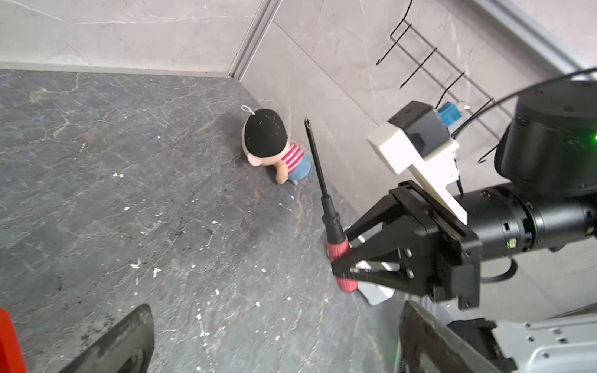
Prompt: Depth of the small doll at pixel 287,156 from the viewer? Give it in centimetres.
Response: Looks like 53.4 cm.

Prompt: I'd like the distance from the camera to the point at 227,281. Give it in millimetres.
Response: Around 345 mm.

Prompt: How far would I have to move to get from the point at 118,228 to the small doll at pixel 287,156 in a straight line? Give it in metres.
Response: I get 0.331 m.

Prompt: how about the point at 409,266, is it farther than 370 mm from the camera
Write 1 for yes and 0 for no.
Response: 0

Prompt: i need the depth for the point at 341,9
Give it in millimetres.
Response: The point at 341,9 sits about 626 mm away.

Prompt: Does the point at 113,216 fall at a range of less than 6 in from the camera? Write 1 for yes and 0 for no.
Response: 0

